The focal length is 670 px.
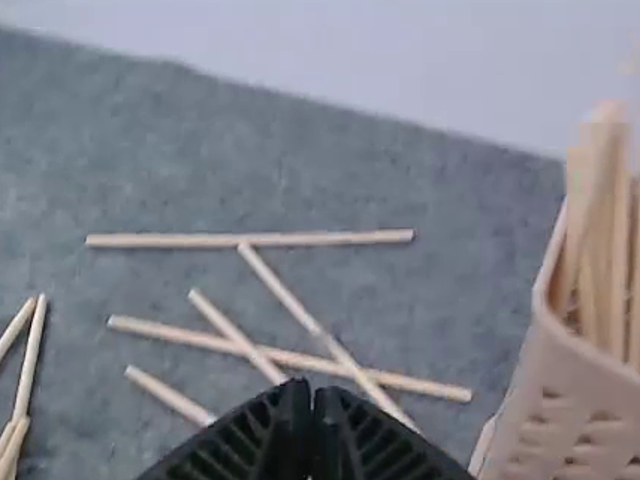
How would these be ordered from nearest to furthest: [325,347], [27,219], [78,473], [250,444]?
[250,444] < [78,473] < [325,347] < [27,219]

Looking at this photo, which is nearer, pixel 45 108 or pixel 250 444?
pixel 250 444

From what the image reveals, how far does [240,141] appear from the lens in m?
0.477

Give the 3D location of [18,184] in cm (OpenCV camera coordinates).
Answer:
(-18.9, -3.4, 44.3)

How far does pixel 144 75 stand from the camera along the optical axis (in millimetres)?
530

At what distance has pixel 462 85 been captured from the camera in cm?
47.8

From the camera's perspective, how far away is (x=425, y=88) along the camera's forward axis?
0.491 metres

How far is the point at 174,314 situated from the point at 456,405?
0.159 metres

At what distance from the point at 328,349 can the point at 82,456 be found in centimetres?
12.7

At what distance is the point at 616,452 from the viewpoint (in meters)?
0.195

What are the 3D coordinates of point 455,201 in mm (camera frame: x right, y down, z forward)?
(89, -26, 437)

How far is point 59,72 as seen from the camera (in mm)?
530

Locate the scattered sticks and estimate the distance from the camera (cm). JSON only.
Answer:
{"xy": [275, 356], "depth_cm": 35.1}

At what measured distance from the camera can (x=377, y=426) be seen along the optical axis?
4.39 inches

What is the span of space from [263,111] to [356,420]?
1.340 feet

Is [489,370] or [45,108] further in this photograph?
[45,108]

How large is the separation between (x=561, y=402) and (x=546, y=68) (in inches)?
12.30

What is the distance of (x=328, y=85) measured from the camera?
1.710 feet
